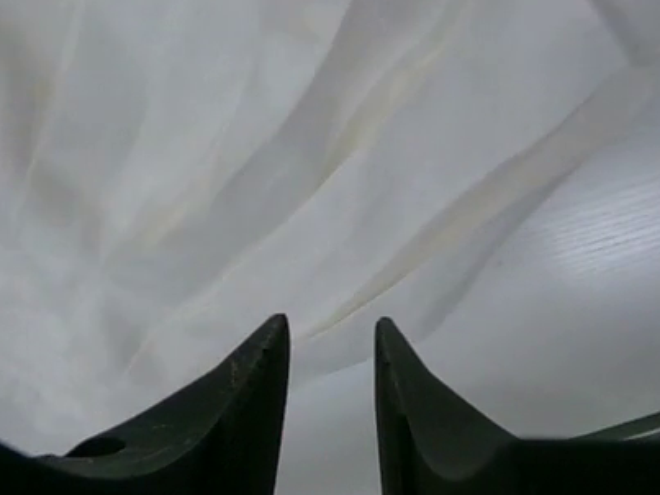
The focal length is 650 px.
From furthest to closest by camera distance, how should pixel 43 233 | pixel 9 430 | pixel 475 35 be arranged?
pixel 9 430 → pixel 43 233 → pixel 475 35

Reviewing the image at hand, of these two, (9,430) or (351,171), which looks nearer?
(351,171)

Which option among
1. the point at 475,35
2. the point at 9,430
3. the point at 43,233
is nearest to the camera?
the point at 475,35

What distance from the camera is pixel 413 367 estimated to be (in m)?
0.109

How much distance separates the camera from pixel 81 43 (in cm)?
31.8

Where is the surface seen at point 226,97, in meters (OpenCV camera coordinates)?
(-0.051, -0.075, 0.323)

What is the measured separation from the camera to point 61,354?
369 millimetres

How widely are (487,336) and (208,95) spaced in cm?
19.6

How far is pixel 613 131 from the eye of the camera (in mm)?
318

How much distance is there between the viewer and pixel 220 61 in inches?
12.52

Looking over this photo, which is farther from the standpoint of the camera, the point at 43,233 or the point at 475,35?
the point at 43,233

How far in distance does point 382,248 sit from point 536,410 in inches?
5.41

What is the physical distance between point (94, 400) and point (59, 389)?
0.022 meters

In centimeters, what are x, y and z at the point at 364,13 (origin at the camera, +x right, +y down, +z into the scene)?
(1.7, -11.2, 30.8)

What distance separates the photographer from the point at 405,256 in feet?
1.103

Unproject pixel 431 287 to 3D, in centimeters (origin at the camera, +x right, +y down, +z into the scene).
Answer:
(5.5, 2.2, 34.8)

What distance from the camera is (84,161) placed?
0.333 meters

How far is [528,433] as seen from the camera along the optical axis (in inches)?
14.65

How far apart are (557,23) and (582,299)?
14.5 cm

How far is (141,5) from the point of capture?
31.2 centimetres

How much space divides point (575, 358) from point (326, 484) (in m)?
0.166

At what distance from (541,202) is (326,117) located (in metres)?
0.119

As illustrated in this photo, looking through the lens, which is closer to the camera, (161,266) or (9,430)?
(161,266)
